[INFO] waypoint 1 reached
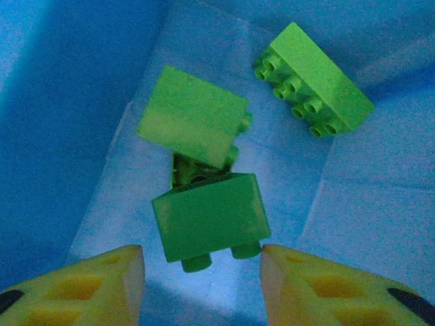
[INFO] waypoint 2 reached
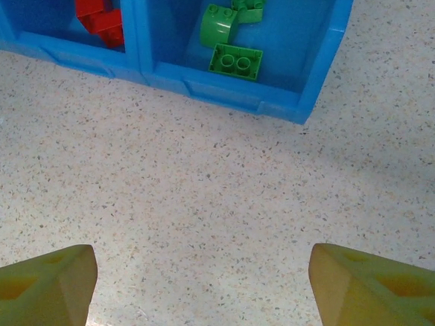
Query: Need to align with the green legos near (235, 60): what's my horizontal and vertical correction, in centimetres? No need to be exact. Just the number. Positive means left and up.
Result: (-4, 2)
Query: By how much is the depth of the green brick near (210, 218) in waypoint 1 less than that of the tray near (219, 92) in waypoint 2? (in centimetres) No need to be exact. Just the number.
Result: 17
